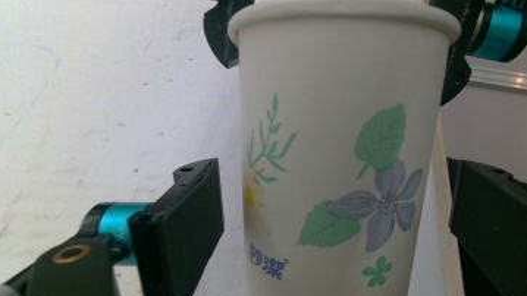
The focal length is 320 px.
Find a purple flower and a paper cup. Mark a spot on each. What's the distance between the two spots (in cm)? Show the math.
Purple flower: pixel (391, 207), depth ≈ 7.9 cm
Paper cup: pixel (344, 56), depth ≈ 6.7 cm
Offset in the image plane ≈ 3.6 cm
Depth offset = 7.9 − 6.7 = 1.2 cm
Total distance = √(offset in the image plane² + depth offset²) = √(3.6² + 1.2²) = 3.8 cm
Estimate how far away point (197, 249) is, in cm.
8.8
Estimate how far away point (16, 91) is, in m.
0.248
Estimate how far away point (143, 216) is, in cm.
7.1
